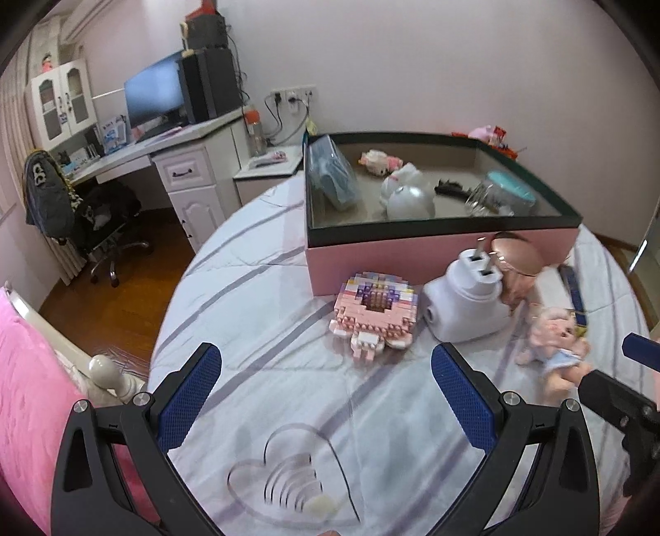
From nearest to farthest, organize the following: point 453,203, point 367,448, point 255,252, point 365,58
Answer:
point 367,448 → point 255,252 → point 453,203 → point 365,58

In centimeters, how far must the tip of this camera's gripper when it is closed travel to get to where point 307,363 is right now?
3.0

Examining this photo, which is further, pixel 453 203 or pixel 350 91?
pixel 350 91

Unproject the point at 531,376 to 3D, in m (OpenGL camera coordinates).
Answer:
(0.143, -0.073, -0.120)

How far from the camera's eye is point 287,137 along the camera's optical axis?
129.2cm

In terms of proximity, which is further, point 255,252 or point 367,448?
point 255,252

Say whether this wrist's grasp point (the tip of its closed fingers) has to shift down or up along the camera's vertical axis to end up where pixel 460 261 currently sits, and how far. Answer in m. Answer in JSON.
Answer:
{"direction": "up", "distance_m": 0.041}

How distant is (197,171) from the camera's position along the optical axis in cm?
92.7

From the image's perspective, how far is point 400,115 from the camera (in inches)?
44.24

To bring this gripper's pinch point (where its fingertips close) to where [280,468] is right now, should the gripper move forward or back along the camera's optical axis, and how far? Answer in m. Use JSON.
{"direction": "back", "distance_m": 0.028}

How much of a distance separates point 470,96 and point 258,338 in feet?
4.95

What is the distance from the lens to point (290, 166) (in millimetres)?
1109

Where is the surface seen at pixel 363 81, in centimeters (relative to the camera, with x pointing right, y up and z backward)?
(20.2, 97.5, -102.2)

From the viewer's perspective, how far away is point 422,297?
167 millimetres

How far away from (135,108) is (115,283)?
1.15m

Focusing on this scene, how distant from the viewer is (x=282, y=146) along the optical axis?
131.0 centimetres

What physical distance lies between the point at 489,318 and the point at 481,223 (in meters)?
0.07

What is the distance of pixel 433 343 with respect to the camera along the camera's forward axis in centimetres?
15.2

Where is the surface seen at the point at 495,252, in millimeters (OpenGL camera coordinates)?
(117, 13, -145)

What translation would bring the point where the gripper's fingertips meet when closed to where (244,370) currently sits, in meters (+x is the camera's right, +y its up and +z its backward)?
(-0.050, -0.028, -0.016)

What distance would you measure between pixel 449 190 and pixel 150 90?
1671mm

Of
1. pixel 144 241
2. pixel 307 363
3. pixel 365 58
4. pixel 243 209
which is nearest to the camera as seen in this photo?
pixel 307 363

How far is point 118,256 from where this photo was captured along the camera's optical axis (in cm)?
141.9

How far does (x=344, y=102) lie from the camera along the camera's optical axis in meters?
1.12

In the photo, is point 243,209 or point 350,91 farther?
point 350,91

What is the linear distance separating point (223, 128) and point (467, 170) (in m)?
1.05

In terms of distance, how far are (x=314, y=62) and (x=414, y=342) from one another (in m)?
1.39
